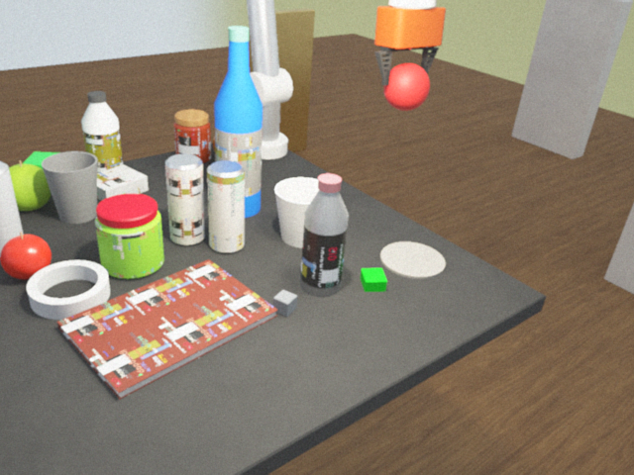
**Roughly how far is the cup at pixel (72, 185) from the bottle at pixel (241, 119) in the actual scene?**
Approximately 27.8 centimeters.

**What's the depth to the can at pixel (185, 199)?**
Depth: 83.8 centimeters.

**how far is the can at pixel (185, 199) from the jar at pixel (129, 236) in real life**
I'd say 11.2 centimeters.

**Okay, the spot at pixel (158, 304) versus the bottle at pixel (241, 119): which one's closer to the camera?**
The spot at pixel (158, 304) is the nearer one.

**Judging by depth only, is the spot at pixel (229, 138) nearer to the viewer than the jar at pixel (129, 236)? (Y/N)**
N

